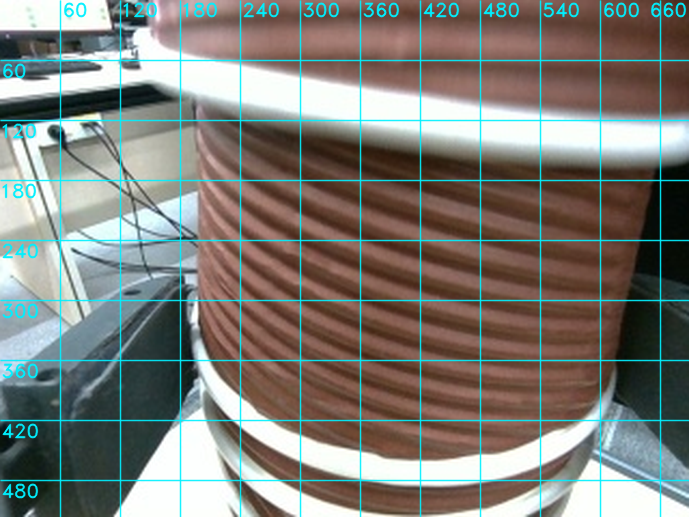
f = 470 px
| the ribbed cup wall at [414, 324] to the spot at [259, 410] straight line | 2.7 cm |
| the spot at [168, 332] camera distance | 8.4 cm |
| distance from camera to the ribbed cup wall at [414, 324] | 5.2 cm |
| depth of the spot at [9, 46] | 148.8 cm |
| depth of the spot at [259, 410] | 6.4 cm |
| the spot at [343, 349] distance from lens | 5.5 cm |
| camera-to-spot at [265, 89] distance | 4.7 cm |
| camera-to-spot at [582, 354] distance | 5.9 cm |
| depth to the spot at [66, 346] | 6.7 cm |
